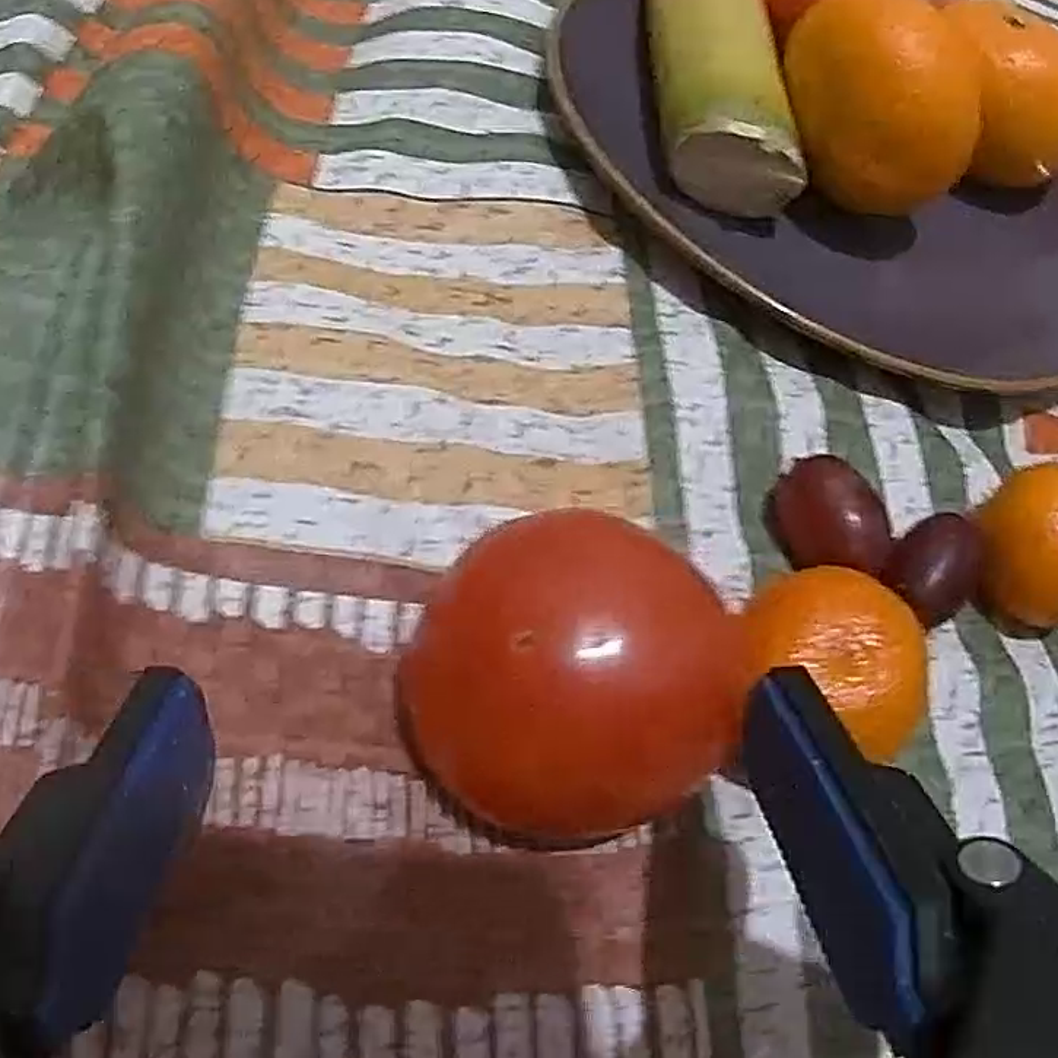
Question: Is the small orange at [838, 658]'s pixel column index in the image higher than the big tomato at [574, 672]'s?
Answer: yes

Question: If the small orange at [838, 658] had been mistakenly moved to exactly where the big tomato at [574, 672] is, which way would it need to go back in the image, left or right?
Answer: right

